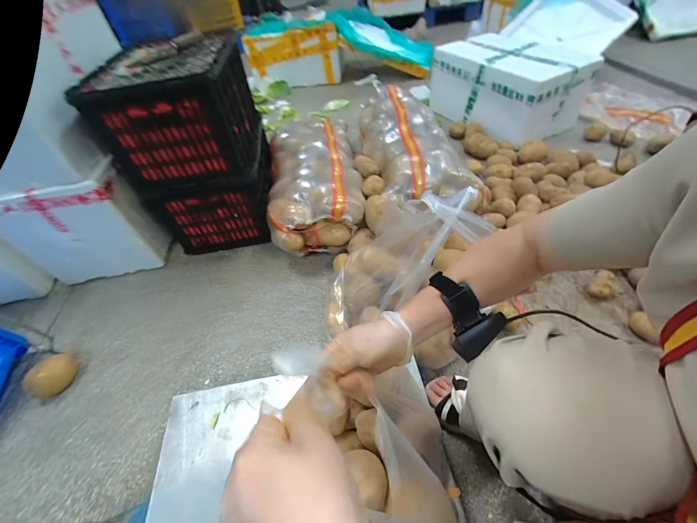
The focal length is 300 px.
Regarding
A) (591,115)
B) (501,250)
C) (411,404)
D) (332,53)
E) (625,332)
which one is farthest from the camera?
(332,53)

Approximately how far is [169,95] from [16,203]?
509mm

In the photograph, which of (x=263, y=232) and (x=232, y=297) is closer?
(x=232, y=297)

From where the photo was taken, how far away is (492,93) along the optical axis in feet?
3.94

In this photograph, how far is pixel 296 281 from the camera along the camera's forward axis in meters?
0.93

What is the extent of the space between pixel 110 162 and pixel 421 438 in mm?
1042

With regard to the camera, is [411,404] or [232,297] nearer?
[411,404]

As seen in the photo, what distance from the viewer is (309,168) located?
95.7cm

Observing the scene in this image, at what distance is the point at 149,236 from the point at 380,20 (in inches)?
82.86

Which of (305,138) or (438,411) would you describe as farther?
(305,138)

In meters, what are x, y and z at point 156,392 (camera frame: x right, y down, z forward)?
(-0.468, 0.319, 0.729)

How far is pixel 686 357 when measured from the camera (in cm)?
20.4

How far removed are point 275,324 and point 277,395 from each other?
0.886 ft

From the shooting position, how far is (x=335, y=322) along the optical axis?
2.432ft

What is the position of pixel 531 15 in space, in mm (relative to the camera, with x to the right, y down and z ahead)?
(898, -1204, 1470)

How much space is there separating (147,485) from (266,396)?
306 mm

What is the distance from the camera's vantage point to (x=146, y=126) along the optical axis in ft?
2.45

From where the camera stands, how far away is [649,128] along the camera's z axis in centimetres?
118.5

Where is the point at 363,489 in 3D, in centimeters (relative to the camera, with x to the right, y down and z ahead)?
(1.8, 27.3, 35.7)

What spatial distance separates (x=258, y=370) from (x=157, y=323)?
373 mm

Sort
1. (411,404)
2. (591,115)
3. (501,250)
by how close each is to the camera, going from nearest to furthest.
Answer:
1. (501,250)
2. (411,404)
3. (591,115)

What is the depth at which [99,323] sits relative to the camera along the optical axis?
0.89 metres

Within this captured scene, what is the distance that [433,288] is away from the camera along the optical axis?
373mm
